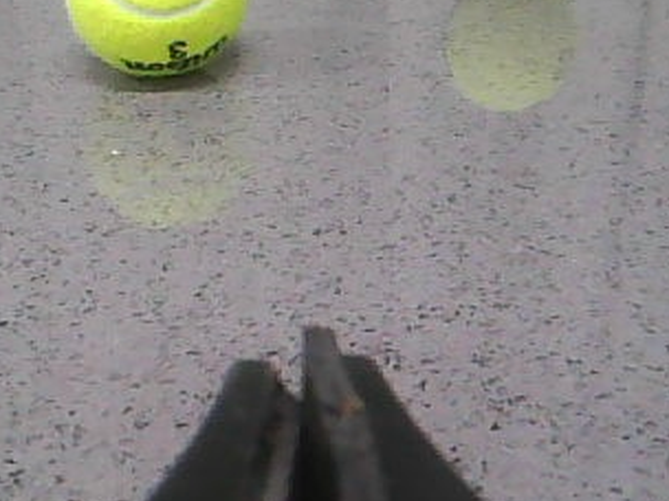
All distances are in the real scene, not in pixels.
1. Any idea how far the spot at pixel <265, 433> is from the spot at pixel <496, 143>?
About 26.0 cm, straight-line.
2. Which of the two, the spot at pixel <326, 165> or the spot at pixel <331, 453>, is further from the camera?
The spot at pixel <326, 165>, by depth.
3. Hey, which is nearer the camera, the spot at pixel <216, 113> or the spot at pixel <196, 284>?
The spot at pixel <196, 284> is nearer the lens.
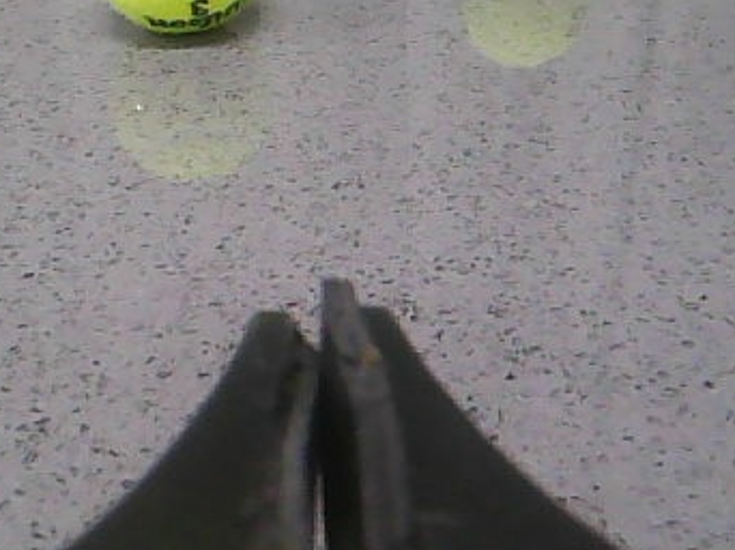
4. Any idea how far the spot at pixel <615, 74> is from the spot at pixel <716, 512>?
About 19.9 cm, straight-line.
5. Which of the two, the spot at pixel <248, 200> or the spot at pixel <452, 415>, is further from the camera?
The spot at pixel <248, 200>, by depth.
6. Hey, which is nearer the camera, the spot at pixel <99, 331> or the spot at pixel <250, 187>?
The spot at pixel <99, 331> is nearer the lens.
